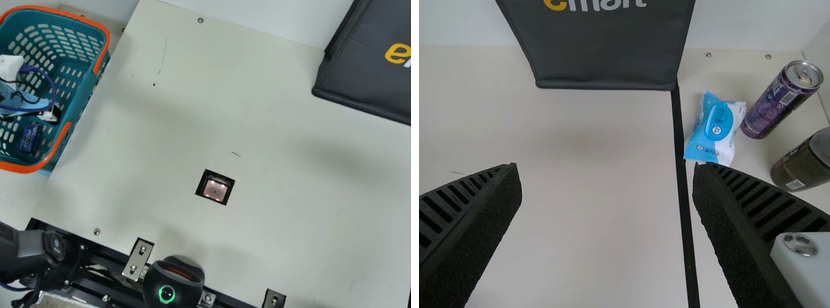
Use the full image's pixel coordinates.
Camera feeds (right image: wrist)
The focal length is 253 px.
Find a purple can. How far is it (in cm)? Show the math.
Pixel: (776, 102)
Edge pixels: (768, 86), (791, 111)
Span in the image = sqrt((791 - 768)^2 + (111 - 86)^2) = 34 px
Real span: about 5.5 cm
Distance from the camera = focal length * real span / span in the image = 253 * 5.5 / 34 = 40.9 cm
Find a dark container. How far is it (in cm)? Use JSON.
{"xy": [803, 166], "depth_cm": 38.2}
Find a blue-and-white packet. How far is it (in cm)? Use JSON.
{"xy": [716, 131], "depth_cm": 44.3}
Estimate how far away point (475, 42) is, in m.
0.591
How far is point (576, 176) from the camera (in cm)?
46.2
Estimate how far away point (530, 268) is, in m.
0.396
